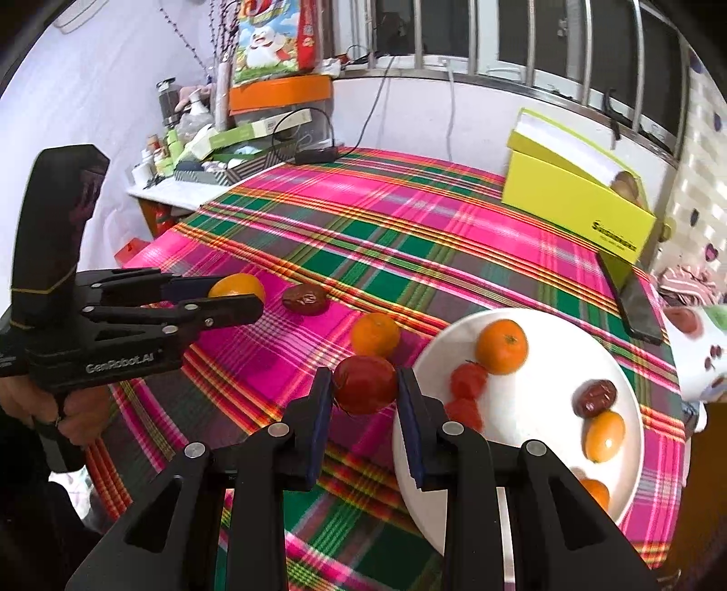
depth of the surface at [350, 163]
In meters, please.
0.537
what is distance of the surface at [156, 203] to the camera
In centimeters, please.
83.5
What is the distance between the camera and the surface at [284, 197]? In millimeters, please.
420
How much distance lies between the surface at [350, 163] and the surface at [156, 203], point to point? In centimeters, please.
85.2
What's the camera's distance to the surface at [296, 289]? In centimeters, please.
23.5
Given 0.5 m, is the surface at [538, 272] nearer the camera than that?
Yes
